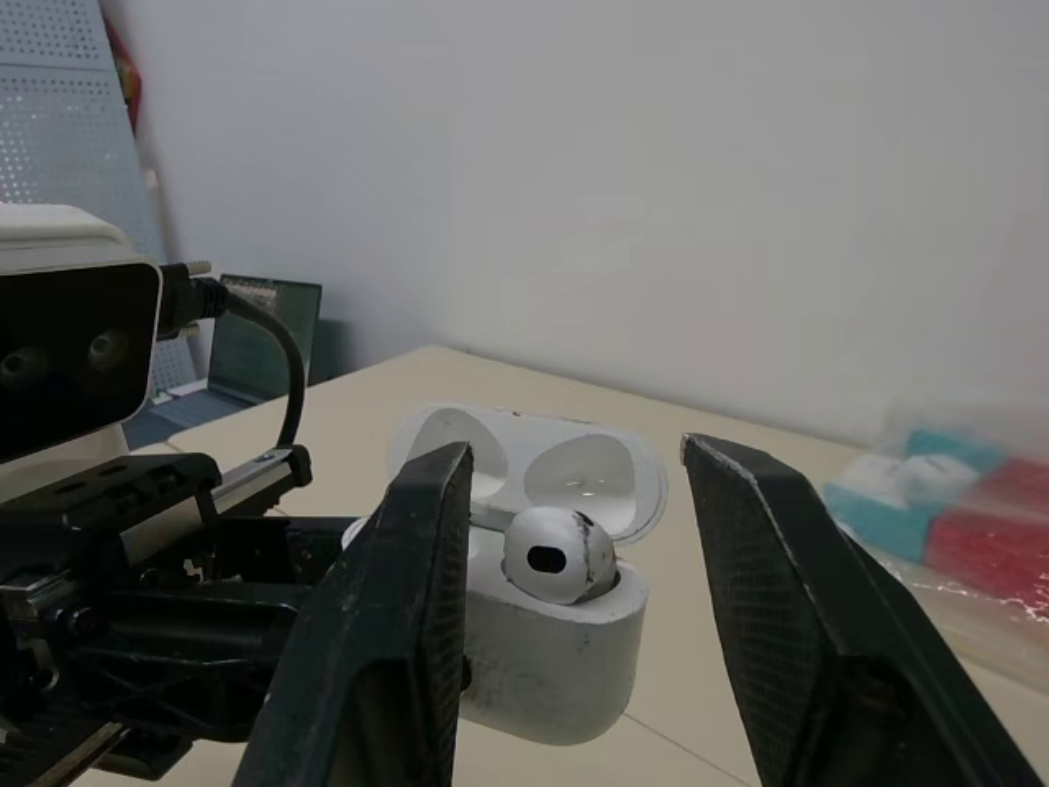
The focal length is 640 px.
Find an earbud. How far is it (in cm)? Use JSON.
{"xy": [559, 556], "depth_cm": 9.8}
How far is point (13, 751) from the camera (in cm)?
10.9
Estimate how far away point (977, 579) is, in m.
0.386
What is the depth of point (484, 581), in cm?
9.9
